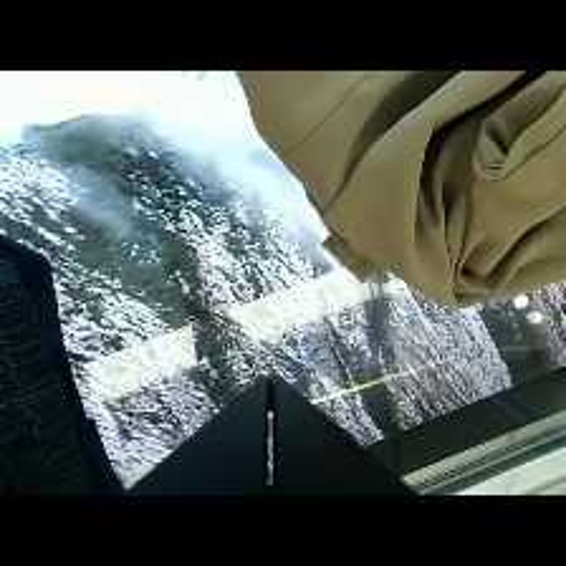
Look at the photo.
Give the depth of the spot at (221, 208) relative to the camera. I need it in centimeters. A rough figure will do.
32
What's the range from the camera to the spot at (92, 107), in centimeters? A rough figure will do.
29
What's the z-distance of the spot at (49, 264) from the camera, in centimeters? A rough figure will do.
31
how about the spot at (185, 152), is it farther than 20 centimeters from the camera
Yes.
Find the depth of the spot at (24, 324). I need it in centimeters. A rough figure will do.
30
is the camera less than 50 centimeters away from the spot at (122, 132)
Yes.
